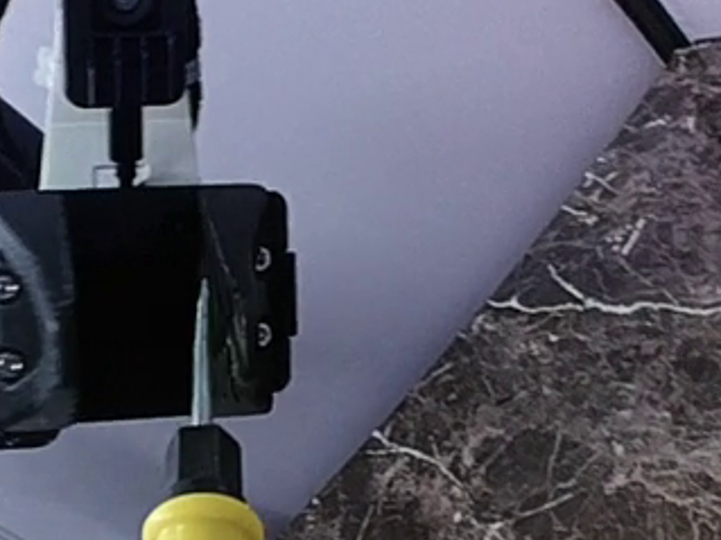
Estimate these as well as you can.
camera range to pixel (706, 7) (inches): 28.6
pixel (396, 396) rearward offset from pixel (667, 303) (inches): 9.3
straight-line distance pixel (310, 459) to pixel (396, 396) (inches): 4.2
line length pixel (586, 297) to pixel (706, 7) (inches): 14.2
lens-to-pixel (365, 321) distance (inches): 29.3
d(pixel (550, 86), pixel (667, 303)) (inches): 12.7
